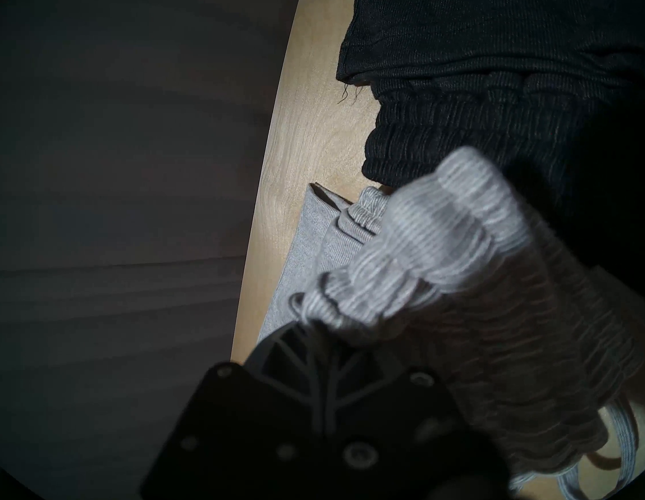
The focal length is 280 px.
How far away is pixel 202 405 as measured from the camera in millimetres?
64

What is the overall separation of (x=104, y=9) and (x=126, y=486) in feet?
6.368

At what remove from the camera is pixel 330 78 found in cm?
20.6

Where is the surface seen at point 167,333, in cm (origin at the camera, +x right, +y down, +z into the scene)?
(-52.3, 28.4, 90.2)

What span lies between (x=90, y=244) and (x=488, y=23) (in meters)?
0.872

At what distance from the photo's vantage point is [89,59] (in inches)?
18.28

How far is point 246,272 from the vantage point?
34.6cm

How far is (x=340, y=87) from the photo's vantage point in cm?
19.9

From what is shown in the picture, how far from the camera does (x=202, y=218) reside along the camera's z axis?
805mm

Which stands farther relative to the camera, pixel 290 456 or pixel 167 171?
pixel 167 171

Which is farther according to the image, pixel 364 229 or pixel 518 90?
pixel 364 229

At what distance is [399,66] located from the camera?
13.3 cm

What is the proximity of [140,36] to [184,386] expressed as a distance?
1.158m

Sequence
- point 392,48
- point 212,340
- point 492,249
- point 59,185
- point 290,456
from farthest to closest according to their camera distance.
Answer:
point 212,340
point 59,185
point 392,48
point 492,249
point 290,456

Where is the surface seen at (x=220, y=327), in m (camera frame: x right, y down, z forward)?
(-0.383, 0.294, 1.031)

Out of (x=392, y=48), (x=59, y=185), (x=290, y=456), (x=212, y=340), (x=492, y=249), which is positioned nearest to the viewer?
(x=290, y=456)

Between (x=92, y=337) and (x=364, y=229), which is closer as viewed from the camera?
(x=364, y=229)

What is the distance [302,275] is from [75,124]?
66.9cm

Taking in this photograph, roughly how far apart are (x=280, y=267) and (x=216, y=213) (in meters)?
0.623

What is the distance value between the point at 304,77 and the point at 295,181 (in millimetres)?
92

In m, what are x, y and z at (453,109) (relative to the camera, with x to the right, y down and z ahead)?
(0.062, -0.066, 0.122)

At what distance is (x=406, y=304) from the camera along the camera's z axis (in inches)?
3.58

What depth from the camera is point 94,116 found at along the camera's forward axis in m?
0.530
